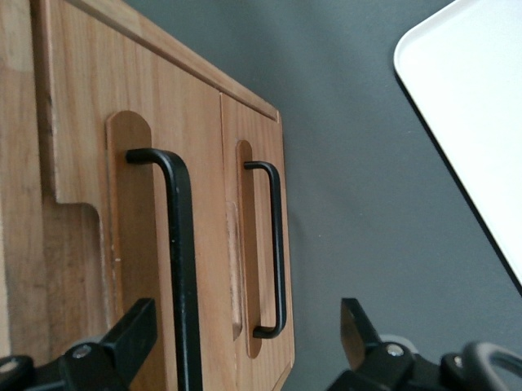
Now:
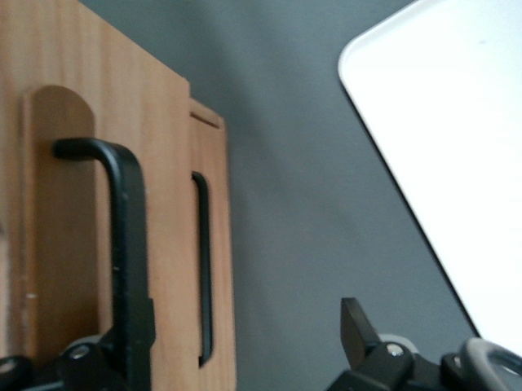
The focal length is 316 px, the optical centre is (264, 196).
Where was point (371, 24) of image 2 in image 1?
[426, 14]
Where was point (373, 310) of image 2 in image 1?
[428, 290]
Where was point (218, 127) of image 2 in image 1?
[275, 120]
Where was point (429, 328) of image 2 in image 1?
[484, 307]
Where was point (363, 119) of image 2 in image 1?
[417, 107]
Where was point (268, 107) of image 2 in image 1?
[323, 99]
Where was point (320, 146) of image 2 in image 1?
[375, 134]
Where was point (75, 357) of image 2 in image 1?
on the gripper
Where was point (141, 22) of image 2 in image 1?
[198, 23]
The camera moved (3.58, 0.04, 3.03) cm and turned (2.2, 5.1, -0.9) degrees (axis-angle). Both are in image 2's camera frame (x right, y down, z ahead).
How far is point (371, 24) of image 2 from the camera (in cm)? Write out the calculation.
In image 1: (426, 14)
Lens distortion: small
Corrected for the turn = (426, 14) rotated by (-2.2, -5.1, 0.9) degrees = (392, 39)
Disparity in x = 392 - 371 = 21 px
Pixels from centre = 392 - 264 = 128 px
Depth = (focal length * move right - pixels from centre * move ahead) / disparity = (316 * 3.58 - 128 * 3.03) / 21 = (1131.28 - 387.84) / 21 = 743.44 / 21 = 35.4 cm
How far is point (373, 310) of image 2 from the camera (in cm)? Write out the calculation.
In image 1: (428, 290)
Lens distortion: small
Corrected for the turn = (428, 290) rotated by (-2.2, -5.1, 0.9) degrees = (394, 302)
Disparity in x = 394 - 373 = 21 px
Pixels from centre = 394 - 264 = 130 px
Depth = (focal length * move right - pixels from centre * move ahead) / disparity = (316 * 3.58 - 130 * 3.03) / 21 = (1131.28 - 393.9) / 21 = 737.38 / 21 = 35.1 cm
